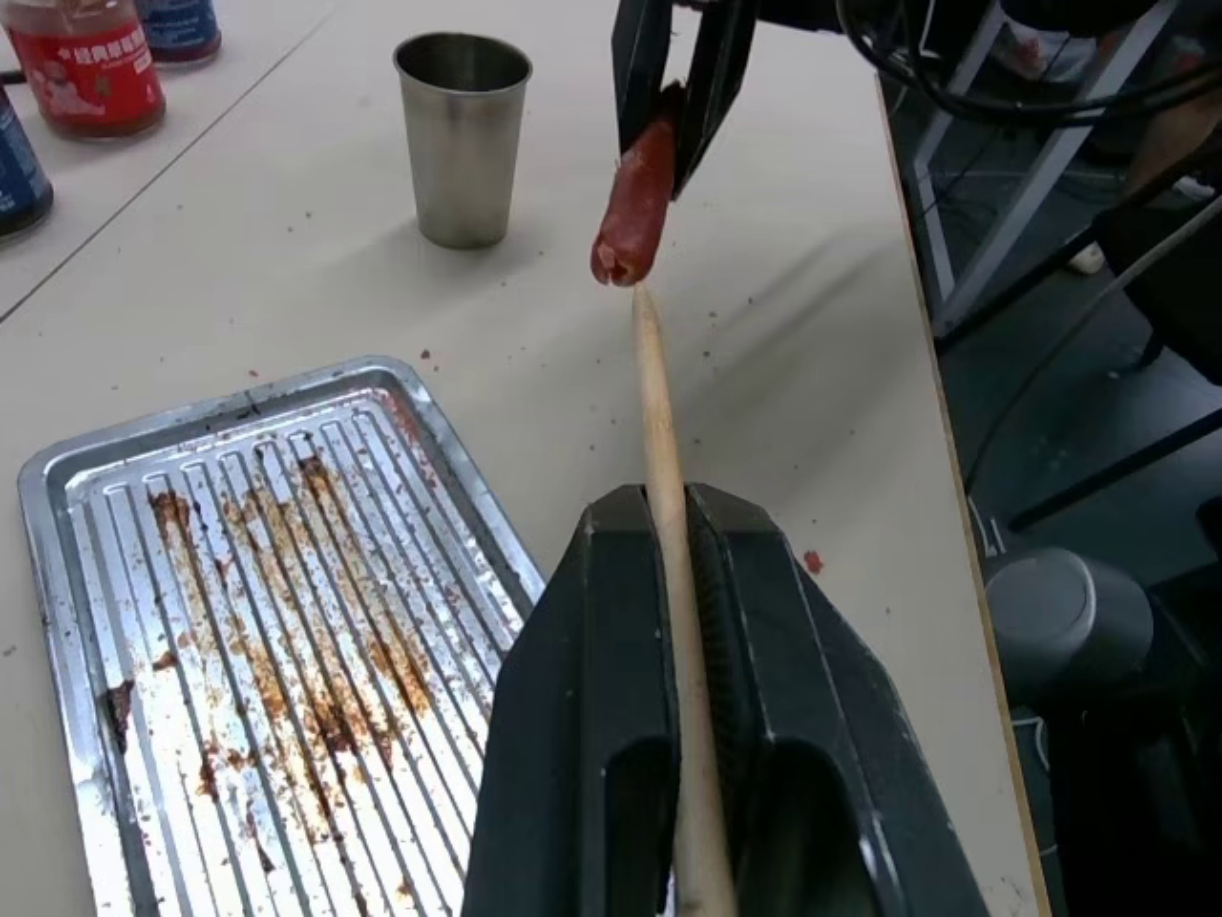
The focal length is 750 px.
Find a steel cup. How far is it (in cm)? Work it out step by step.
Location: (464, 136)
Edge pixels: (407, 141), (518, 141)
Size in the image = 518 − 407 = 111 px
True size ≈ 5.1 cm
Depth = focal length × true size / size in the image = 750 × 5.1 / 111 = 34.5 cm
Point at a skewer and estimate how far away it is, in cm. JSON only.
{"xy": [659, 404], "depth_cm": 11.1}
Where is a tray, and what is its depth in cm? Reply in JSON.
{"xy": [115, 553], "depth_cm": 23.9}
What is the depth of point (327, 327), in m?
0.33
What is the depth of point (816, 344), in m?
0.37
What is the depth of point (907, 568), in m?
0.29
